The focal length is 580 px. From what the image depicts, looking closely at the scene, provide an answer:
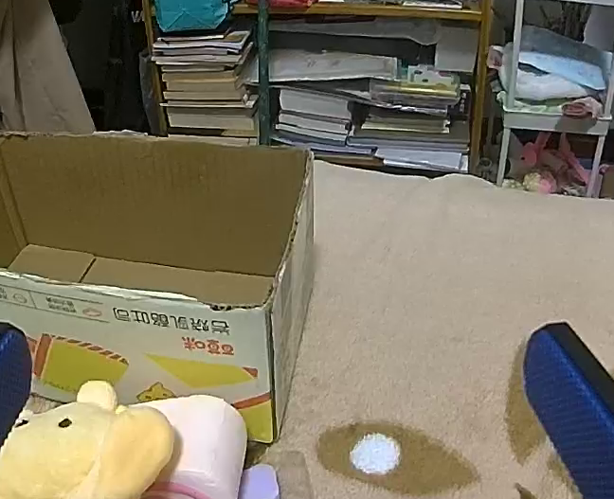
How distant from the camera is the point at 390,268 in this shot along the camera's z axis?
17.44 inches

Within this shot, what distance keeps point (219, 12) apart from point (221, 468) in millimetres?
975

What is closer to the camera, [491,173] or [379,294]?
[379,294]

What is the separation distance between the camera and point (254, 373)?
0.28m

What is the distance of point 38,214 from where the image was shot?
0.42 metres

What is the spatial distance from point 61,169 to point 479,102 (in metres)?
0.89

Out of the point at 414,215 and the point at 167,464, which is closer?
the point at 167,464

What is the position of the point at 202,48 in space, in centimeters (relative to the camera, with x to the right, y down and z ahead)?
(-20.6, -39.2, 108.9)

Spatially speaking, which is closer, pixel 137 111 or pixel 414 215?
pixel 414 215

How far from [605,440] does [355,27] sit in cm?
111.7

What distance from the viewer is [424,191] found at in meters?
0.53

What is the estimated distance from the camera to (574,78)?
897 millimetres

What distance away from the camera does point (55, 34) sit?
1.05m

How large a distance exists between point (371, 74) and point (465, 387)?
886mm

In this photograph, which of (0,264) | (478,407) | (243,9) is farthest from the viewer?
(243,9)

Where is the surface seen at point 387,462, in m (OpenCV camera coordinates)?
(0.045, 0.120, 0.311)

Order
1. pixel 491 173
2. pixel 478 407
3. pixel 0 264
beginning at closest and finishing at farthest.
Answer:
pixel 478 407 < pixel 0 264 < pixel 491 173

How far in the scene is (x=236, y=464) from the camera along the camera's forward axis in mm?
259

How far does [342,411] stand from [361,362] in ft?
0.14

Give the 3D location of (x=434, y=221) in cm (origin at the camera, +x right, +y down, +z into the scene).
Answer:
(10.9, -2.3, 49.3)

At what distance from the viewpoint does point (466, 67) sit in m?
1.11

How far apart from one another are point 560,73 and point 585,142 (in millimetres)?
421

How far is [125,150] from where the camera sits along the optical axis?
37.7 cm
